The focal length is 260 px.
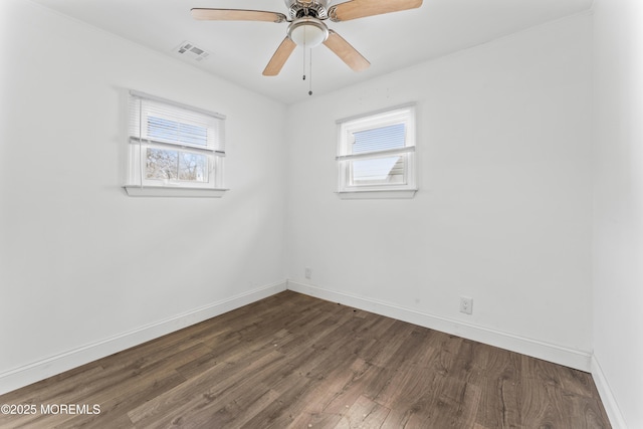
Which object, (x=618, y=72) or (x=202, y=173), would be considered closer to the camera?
(x=618, y=72)

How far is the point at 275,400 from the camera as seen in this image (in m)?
1.53

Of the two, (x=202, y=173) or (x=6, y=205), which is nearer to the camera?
(x=6, y=205)

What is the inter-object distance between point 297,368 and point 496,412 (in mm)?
1209

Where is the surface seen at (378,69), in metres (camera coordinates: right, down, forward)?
(0.56, -1.43, 2.56)

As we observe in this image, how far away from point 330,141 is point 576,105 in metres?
2.12

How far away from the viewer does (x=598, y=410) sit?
1.44m

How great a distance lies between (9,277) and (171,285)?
3.21 feet

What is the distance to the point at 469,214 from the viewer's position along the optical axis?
222cm

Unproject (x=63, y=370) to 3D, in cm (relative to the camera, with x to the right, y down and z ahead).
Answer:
(-177, 107, 177)

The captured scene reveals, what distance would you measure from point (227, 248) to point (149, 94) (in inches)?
62.0

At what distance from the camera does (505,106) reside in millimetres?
2053

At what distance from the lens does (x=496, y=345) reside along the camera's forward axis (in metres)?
2.09

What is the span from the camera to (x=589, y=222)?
1778 mm

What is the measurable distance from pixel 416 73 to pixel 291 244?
2.41m

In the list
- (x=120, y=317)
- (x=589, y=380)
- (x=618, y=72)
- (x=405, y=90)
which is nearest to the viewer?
(x=618, y=72)

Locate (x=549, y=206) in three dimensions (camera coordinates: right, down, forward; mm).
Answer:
(1677, -59, 1901)

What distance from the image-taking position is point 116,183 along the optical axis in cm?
203

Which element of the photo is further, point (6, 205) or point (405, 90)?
point (405, 90)

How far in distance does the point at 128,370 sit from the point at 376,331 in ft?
6.36

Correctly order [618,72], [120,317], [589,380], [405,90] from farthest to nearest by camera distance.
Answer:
1. [405,90]
2. [120,317]
3. [589,380]
4. [618,72]

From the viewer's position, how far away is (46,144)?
1.74 m

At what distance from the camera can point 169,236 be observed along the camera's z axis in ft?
7.71
